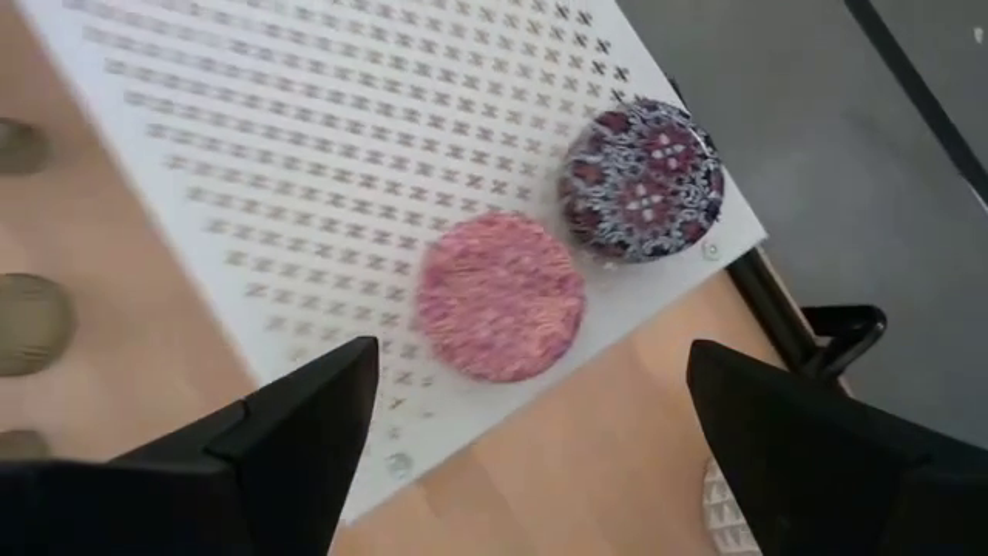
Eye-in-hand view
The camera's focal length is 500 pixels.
- Should the camera pan right to bring the purple candle stick holder at (x=644, y=179) to the centre of the shot?
(a) yes
(b) no
- (a)
- Is the left half of the image free of the purple candle stick holder at (x=644, y=179)?
(a) yes
(b) no
- (a)
